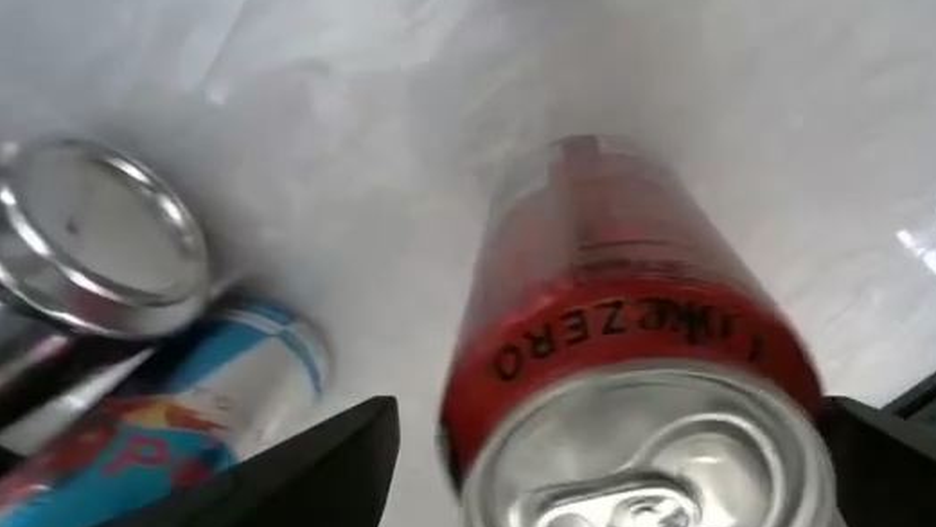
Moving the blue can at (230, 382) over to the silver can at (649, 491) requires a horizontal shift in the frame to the right.
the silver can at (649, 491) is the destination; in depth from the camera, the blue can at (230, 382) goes closer
